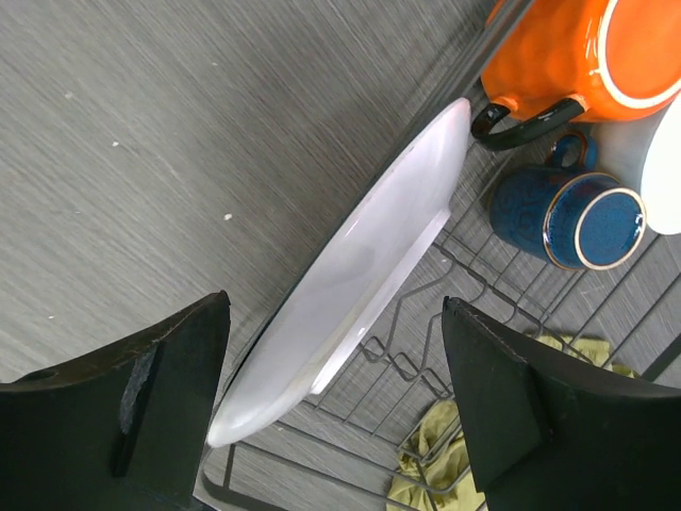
| the dark-blue cup near 570,215 grip opening | 2.7 inches |
| camera depth of the dark-blue cup near 570,215 | 9.4 inches |
| less depth (the rack near 360,425 vs the orange mug near 585,61) | The orange mug |
| the orange mug near 585,61 / the dark-blue cup near 570,215 distance | 3.2 inches |
